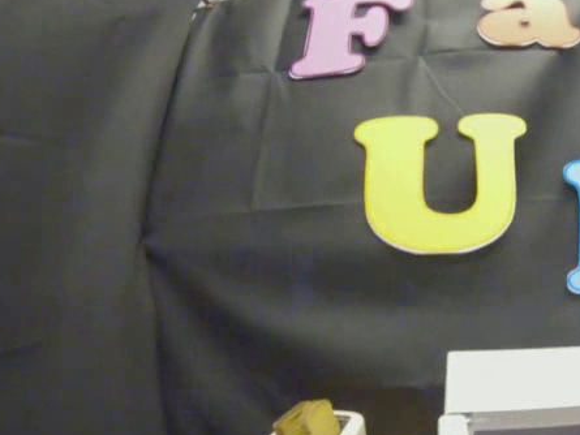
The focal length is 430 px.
Estimate depth: the surface at (x=293, y=222). In inches, please. Digits only.

33.7

Camera distance of the surface at (x=291, y=110), in inches? Digits only.

36.7

Which one is closer to the lens, the surface at (x=463, y=314) or the surface at (x=409, y=59), in this image?

surface at (x=463, y=314)

Could you check if the surface at (x=365, y=180) is closer to the camera than 59 in? (yes/no)

Yes.

Estimate depth: the surface at (x=248, y=100). In inches, please. Digits only.

38.3

The surface at (x=368, y=206): more than 40 in from the lens or not? (yes/no)

No.

The surface at (x=291, y=110) to the surface at (x=368, y=206), how far, in inches? Digits only.

12.6

Distance from the surface at (x=365, y=180) to the surface at (x=463, y=314), in inches? Digits only.

14.3

